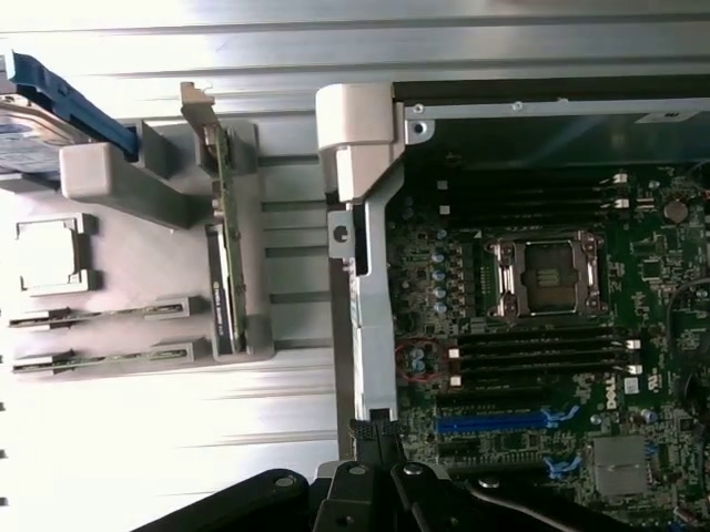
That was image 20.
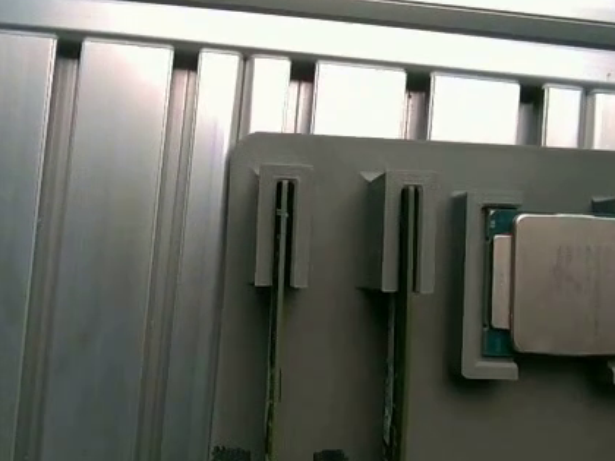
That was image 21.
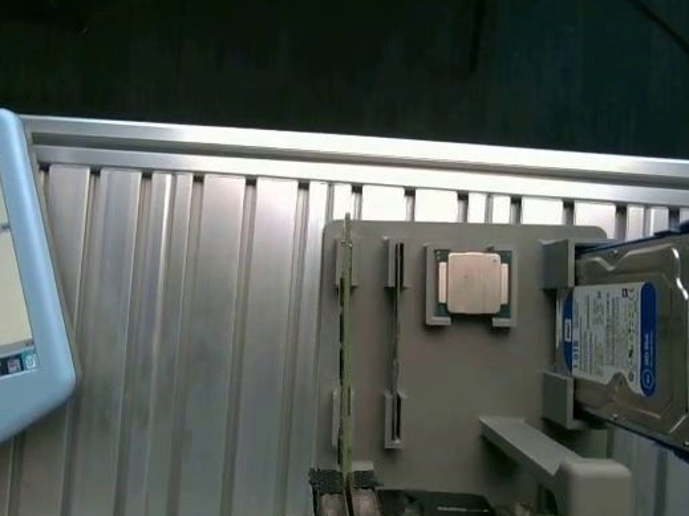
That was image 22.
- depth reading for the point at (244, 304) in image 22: 0.39 meters.
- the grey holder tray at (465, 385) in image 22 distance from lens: 0.38 meters.
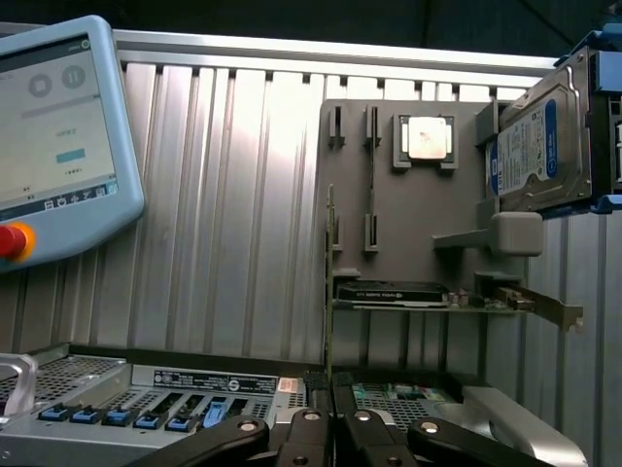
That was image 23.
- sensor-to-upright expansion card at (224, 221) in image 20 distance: 0.29 meters.
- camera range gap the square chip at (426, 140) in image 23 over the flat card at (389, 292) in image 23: 0.07 meters.
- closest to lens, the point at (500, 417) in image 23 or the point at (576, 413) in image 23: The point at (500, 417) in image 23.
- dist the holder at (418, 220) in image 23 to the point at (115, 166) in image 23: 0.30 meters.
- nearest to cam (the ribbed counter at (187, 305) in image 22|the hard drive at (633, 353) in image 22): The hard drive.
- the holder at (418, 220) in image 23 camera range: 0.39 meters.
